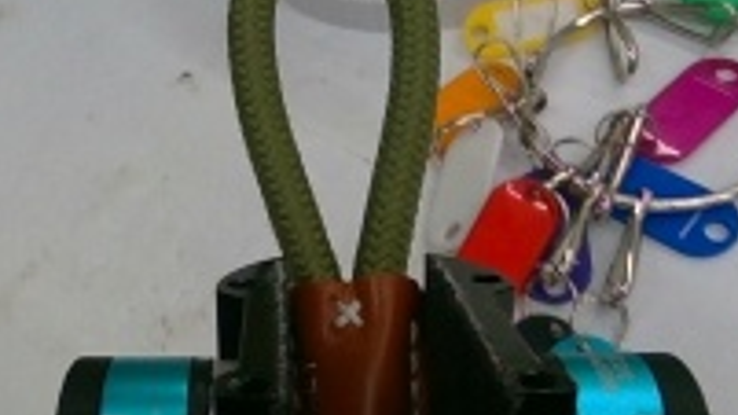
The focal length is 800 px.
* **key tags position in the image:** (695,112)
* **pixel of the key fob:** (354,409)
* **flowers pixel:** not found
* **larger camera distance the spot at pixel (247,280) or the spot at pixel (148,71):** the spot at pixel (148,71)
